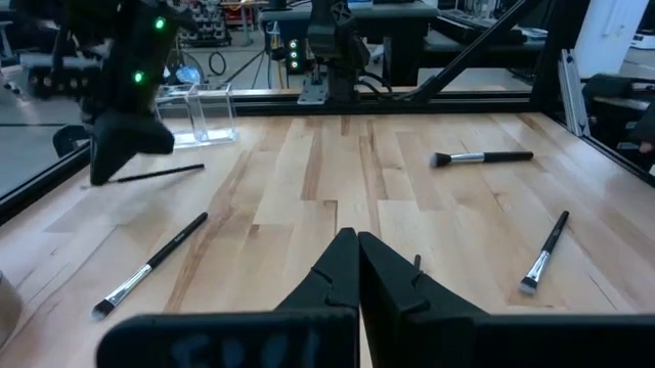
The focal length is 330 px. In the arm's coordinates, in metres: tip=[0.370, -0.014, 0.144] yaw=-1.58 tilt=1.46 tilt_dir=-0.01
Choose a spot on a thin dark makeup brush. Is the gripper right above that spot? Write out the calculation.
Thin dark makeup brush: pixel (164, 173)
Spot straight below the gripper: below the picture
Gap right in the picture ≈ -0.232 m
Gap up in the picture ≈ 0.305 m
Picture right, in the arm's axes = (cos(yaw), sin(yaw)) = (cos(-1.58), sin(-1.58)) = (-0.009, -1.000)
Picture up, in the arm's axes = (-sin(yaw), cos(yaw)) = (1.000, -0.009)
Move = gap right · picture right + gap up · picture up = -0.232 · (-0.009, -1.000) + 0.305 · (1.000, -0.009) = (0.307, 0.229) m
New position = tip + move = (0.370, -0.014) + (0.307, 0.229) = (0.677, 0.215) m
Length of the move = √(0.307² + 0.229²) = 0.383 m
Lined up (within 0.02 m)? 0.383 ≥ 0.02, so no
